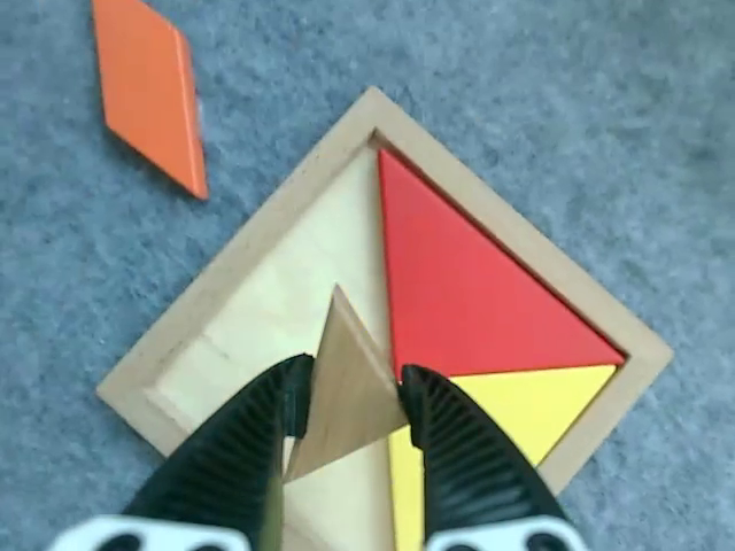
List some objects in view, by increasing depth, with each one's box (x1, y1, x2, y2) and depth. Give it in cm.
- yellow puzzle piece: [389, 365, 616, 551]; 15.0 cm
- orange parallelogram block: [92, 0, 208, 199]; 15.0 cm
- red triangle block: [379, 150, 624, 377]; 15.1 cm
- wooden puzzle tray: [98, 88, 672, 551]; 15.6 cm

